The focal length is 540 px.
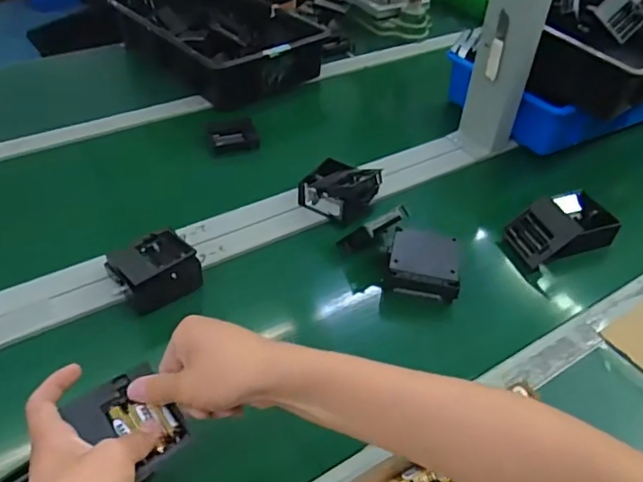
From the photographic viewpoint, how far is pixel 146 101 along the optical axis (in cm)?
120.1

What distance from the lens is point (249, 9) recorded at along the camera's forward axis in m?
1.236

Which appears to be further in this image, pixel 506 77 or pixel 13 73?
pixel 13 73

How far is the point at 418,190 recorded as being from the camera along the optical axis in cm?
86.7

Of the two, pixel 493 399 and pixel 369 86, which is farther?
pixel 369 86

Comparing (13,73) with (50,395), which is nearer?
(50,395)

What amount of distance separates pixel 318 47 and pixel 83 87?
514 millimetres

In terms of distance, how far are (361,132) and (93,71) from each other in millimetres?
805

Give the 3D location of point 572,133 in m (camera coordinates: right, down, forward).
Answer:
(0.407, -0.174, 0.883)

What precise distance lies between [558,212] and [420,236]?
18.5 centimetres

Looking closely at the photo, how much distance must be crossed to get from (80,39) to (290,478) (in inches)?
63.32

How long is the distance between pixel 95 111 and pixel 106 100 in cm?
3.7

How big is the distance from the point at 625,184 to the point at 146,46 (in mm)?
1012

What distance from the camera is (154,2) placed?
1.190 meters

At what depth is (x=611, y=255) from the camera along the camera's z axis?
110.5 centimetres

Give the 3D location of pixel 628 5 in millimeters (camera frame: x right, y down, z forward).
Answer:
(564, -433, 1001)

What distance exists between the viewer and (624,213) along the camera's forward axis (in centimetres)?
109.9

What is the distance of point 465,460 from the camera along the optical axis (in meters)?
0.401

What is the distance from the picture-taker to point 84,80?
1170mm

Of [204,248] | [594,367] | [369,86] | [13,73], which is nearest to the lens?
[594,367]

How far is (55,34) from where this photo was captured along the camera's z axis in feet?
5.430

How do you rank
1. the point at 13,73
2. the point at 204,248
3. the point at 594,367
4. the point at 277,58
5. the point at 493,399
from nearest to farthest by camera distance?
1. the point at 493,399
2. the point at 594,367
3. the point at 204,248
4. the point at 277,58
5. the point at 13,73

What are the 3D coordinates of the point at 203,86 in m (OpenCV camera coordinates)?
(-0.222, -0.290, 1.025)
